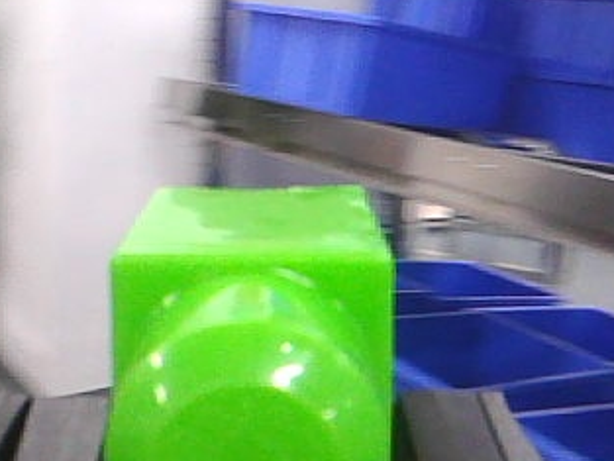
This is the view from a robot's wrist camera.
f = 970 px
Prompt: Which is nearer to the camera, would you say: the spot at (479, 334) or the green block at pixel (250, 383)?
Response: The green block at pixel (250, 383), I think.

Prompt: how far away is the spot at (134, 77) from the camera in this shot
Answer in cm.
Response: That's 205.9 cm.

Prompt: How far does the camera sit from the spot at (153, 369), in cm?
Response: I'd estimate 8.9 cm.

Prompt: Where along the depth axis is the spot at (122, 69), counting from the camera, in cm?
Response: About 203.6 cm from the camera.

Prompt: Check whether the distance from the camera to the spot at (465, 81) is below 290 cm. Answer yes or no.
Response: Yes

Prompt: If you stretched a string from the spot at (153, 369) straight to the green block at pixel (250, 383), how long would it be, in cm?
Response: approx 1.0 cm

